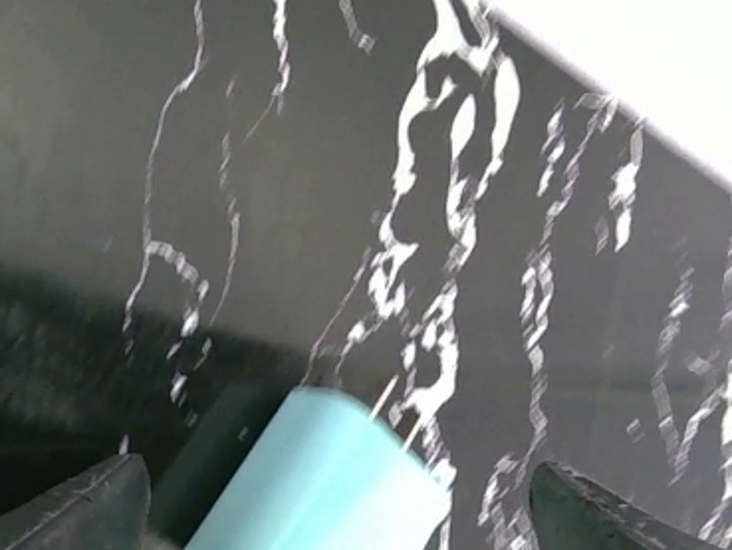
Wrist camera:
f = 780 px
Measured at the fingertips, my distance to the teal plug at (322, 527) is 0.9 cm.
